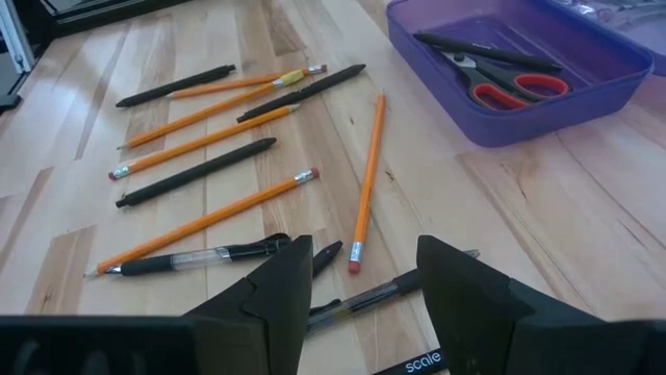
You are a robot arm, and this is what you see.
How far do the fingertips need to slide left or right to match up with the black pen at <244, 152>? Answer: Left by 0.090 m
How far do the fingertips need to slide left or right to match up with the orange pencil at <260, 197>? Answer: Left by 0.068 m
How far do the fingertips need to slide left or right to match up with the black grip at <153, 265>? Answer: Left by 0.135 m
In the direction the gripper is pointing, how far off is the orange pencil at <260, 197>? Answer: 0.147 m
